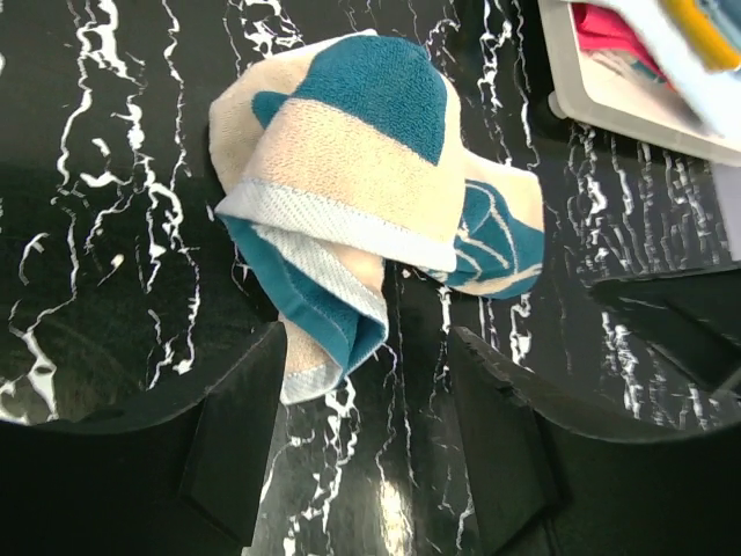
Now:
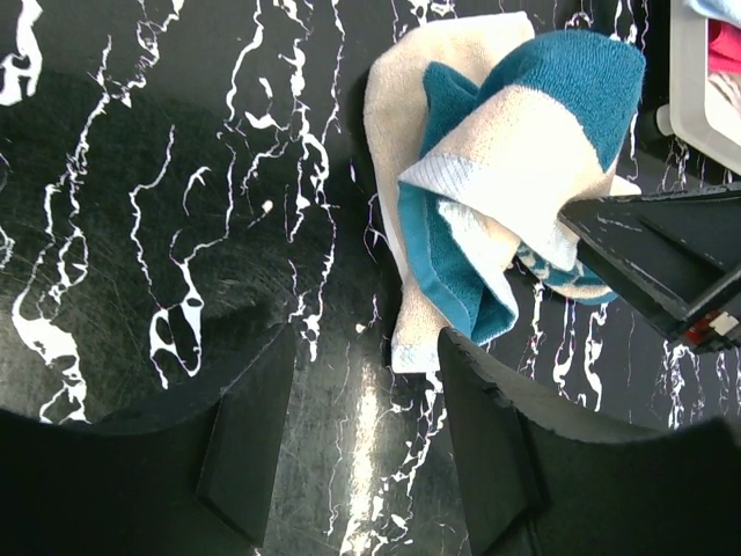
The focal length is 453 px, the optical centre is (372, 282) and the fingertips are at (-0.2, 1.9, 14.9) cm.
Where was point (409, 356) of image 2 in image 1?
[292, 385]
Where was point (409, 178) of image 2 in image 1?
[221, 209]
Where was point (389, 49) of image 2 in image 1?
[228, 88]
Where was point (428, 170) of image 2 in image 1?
[232, 198]
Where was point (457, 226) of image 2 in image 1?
[285, 247]
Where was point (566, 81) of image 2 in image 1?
[337, 85]
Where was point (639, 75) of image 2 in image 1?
[422, 66]
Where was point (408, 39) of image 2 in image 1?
[244, 75]
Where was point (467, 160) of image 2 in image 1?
[259, 180]
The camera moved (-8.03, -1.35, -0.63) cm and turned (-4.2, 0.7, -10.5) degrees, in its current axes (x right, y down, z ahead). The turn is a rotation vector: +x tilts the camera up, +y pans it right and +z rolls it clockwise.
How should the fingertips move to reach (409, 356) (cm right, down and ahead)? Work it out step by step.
Same point in image 1: (292, 385)
Lens distortion: small
With the camera's turn undone = (292, 385) rotated by (4.2, -0.7, 10.5) degrees = (273, 334)
Disparity in x = 273 - 409 = -136 px
Pixels from centre = 273 - 372 = -99 px
Depth = (focal length * move right - pixels from centre * move ahead) / disparity = (453 * (-8.03) - (-99) * (-0.63)) / (-136) = (-3637.59 - 62.37) / (-136) = -3699.96 / (-136) = 27.2 cm
Right of the camera = (x - centre x) * depth / focal length = (409 - 372) * 27.2 / 453 = 2.2 cm
Down from the camera = (y - centre y) * depth / focal length = (356 - 282) * 27.2 / 453 = 4.4 cm
From the fingertips = (right, down, depth) - fingertips = (2.2, 4.4, 27.2) - (-0.2, 1.9, 14.9) = (2.4, 2.5, 12.3) cm
Would closing now pinch that exact spot? no
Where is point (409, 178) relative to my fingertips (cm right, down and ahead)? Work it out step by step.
Same point in image 1: (221, 209)
Lens distortion: small
With the camera's turn undone = (221, 209) rotated by (4.2, -0.7, 10.5) degrees = (232, 147)
Disparity in x = 232 - 409 = -177 px
Pixels from centre = 232 - 372 = -140 px
Depth = (focal length * move right - pixels from centre * move ahead) / disparity = (453 * (-8.03) - (-140) * (-0.63)) / (-177) = (-3637.59 - 88.2) / (-177) = -3725.79 / (-177) = 21.0 cm
Right of the camera = (x - centre x) * depth / focal length = (409 - 372) * 21.0 / 453 = 1.7 cm
Down from the camera = (y - centre y) * depth / focal length = (178 - 282) * 21.0 / 453 = -4.8 cm
From the fingertips = (right, down, depth) - fingertips = (1.7, -4.8, 21.0) - (-0.2, 1.9, 14.9) = (1.9, -6.7, 6.1) cm
Would closing now pinch that exact spot? no
